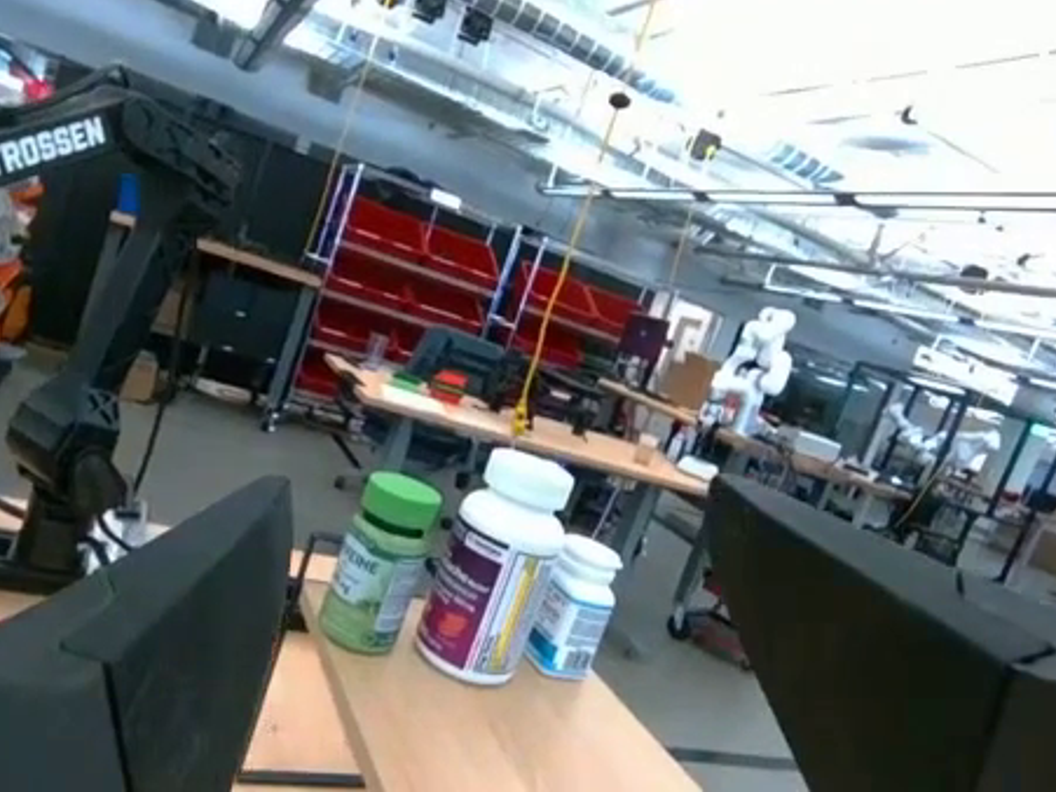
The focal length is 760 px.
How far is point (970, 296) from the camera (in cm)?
468.4
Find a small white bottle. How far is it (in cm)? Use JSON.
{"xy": [574, 612], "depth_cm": 47.6}
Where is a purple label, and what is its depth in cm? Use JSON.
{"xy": [455, 615], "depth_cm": 43.6}
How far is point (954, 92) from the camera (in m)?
3.860
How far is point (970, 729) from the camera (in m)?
0.061
